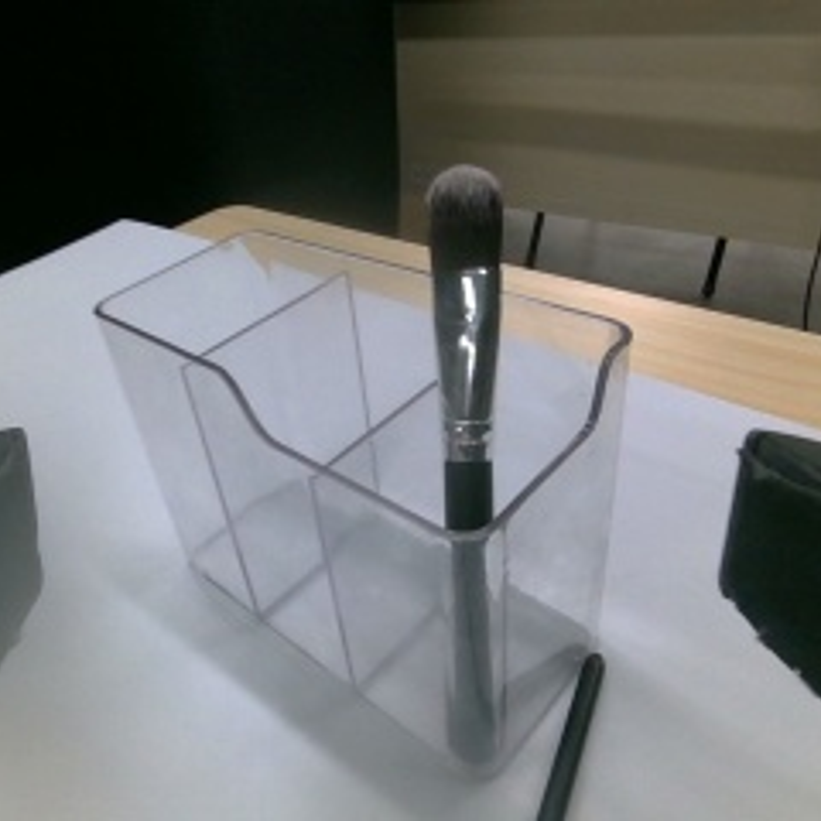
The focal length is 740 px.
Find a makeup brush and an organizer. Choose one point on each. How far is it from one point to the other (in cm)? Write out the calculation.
Makeup brush: at (463, 196), depth ≈ 17.0 cm
Organizer: at (271, 340), depth ≈ 19.7 cm
Offset across the image ≈ 5.5 cm
Depth offset = 19.7 - 17.0 = 2.7 cm
Straight-line distance = √(offset across the image² + depth offset²) = √(5.5² + 2.7²) = 6.1 cm
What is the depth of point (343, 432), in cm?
23.8
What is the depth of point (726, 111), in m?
1.188
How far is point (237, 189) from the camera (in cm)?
109.9
